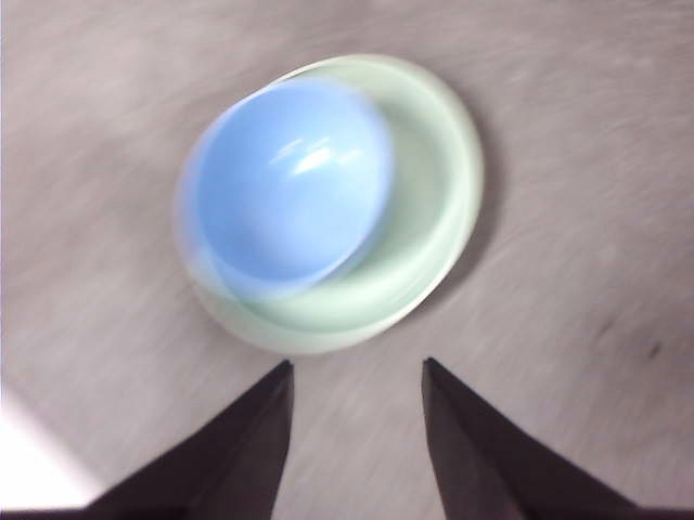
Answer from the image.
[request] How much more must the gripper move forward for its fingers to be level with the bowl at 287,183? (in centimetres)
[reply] 23.2
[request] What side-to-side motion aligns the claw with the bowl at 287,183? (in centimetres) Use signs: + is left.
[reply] 4.8
